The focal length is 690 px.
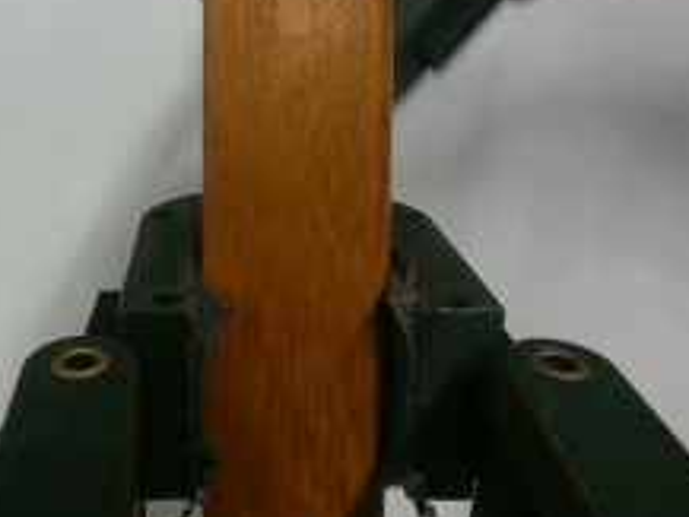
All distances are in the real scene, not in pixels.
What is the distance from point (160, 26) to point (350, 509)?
33.3cm

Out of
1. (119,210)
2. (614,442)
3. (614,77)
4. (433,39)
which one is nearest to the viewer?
(614,442)

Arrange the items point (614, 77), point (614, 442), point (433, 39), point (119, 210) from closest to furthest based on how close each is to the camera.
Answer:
1. point (614, 442)
2. point (433, 39)
3. point (119, 210)
4. point (614, 77)

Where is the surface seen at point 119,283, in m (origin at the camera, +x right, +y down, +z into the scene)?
(-0.094, 0.011, 0.277)

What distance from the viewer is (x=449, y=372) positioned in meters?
0.081

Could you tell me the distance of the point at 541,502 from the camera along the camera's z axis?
0.066 m

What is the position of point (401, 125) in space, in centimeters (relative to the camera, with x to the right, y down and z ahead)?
(2.6, -6.4, 33.8)

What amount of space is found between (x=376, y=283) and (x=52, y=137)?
278 mm

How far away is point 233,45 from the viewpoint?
82mm

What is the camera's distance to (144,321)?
0.247 feet

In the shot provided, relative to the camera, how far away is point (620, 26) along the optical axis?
0.387 metres

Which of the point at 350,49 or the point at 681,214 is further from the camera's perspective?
the point at 681,214

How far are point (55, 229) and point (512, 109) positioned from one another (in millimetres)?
223

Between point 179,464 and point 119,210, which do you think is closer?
point 179,464

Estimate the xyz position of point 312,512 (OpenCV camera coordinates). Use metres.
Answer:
(-0.004, 0.031, 0.085)

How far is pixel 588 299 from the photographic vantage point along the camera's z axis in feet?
0.970

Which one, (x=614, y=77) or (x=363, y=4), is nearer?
(x=363, y=4)

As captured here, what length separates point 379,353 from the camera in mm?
85

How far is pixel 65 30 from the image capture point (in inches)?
13.92

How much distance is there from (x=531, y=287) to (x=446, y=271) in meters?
0.217

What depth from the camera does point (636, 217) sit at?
0.320 metres

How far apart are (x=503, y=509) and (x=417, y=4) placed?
0.114 m

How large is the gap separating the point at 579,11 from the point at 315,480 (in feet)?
1.211
